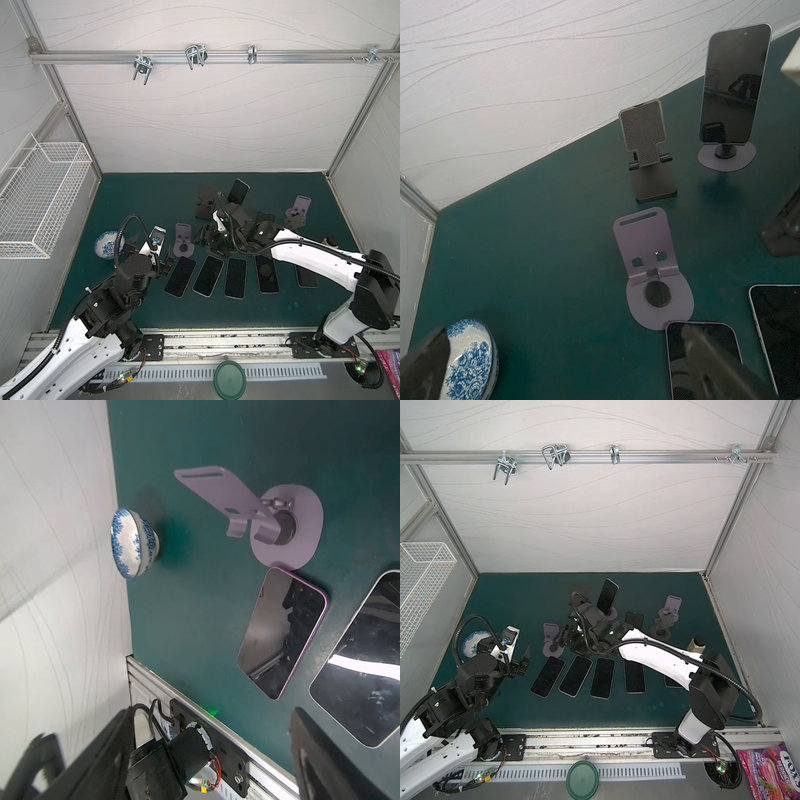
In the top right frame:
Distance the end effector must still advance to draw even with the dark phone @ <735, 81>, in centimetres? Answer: 31.4cm in the pointing direction.
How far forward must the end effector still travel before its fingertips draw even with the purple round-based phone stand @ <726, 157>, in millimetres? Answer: Roughly 343mm ahead of the tips.
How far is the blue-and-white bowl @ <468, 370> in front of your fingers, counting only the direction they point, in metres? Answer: 0.151m more.
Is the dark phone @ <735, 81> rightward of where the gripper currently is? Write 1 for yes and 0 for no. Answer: 1
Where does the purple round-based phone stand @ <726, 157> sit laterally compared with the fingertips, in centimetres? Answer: Just about 28.6cm to the right.
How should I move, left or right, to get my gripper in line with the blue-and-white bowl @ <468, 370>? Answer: Going by the photo, left.
